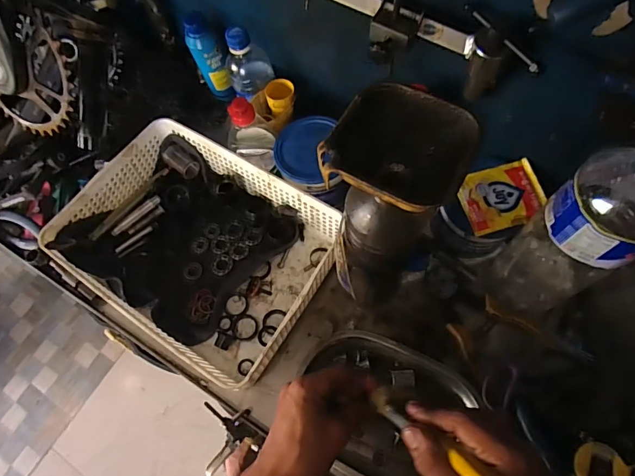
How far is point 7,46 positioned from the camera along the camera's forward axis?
38.6 centimetres

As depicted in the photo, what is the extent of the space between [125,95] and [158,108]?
0.172 feet

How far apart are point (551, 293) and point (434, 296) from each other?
14.0 centimetres

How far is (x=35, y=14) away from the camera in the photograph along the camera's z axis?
0.383 metres

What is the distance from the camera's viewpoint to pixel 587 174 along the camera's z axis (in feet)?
1.163

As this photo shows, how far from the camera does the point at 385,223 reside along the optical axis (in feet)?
1.231

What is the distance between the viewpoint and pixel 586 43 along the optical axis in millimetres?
368

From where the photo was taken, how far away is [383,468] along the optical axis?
1.614ft

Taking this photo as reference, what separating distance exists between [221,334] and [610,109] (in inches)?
18.82

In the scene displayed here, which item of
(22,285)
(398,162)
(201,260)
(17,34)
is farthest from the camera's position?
(22,285)

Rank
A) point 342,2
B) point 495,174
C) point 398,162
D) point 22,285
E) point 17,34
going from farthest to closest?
point 22,285, point 495,174, point 342,2, point 17,34, point 398,162

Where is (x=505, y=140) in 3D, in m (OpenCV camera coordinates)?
(0.222, -0.116, 0.517)

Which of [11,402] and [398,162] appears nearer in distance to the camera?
[398,162]

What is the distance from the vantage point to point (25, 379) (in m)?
1.381

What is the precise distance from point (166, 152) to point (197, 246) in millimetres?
153

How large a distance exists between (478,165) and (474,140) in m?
0.256

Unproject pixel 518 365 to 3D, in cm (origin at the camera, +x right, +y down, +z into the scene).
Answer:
(23.7, 15.1, 51.9)

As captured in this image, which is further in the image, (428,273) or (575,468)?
(428,273)

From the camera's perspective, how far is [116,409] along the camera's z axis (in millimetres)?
1347

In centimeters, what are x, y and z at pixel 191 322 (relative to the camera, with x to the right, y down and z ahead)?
(-16.4, 11.0, 55.4)

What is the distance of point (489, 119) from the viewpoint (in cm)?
50.2

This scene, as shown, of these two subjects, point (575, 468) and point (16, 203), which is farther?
point (16, 203)

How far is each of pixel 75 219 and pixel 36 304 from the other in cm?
114.8
